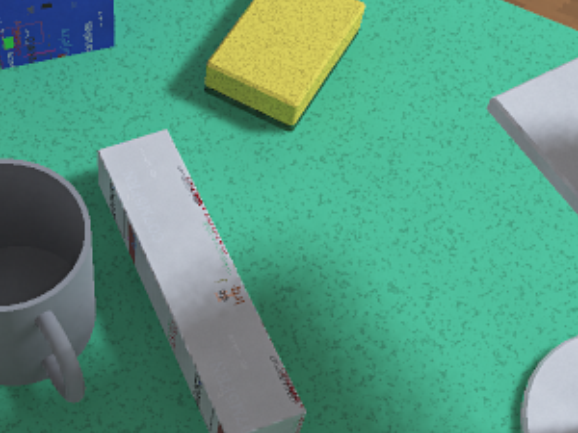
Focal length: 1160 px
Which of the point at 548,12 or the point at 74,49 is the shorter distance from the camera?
The point at 74,49 is nearer the lens.

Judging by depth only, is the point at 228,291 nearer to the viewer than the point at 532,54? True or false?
True.

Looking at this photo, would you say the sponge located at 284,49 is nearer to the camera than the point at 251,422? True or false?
False.

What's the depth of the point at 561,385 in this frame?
The camera is 65.0 cm from the point at 561,385.

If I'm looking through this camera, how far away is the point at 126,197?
The point at 126,197 sits about 64.9 cm away.

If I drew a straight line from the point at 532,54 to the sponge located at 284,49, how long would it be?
I'd say 17.3 cm.

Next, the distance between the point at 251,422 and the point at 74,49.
It comes to 29.0 cm.

